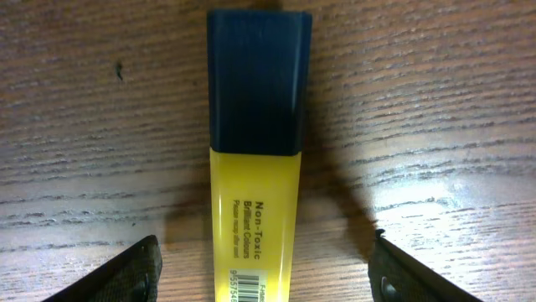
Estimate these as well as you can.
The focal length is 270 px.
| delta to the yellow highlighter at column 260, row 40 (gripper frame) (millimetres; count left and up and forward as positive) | +1, +68, -7 |
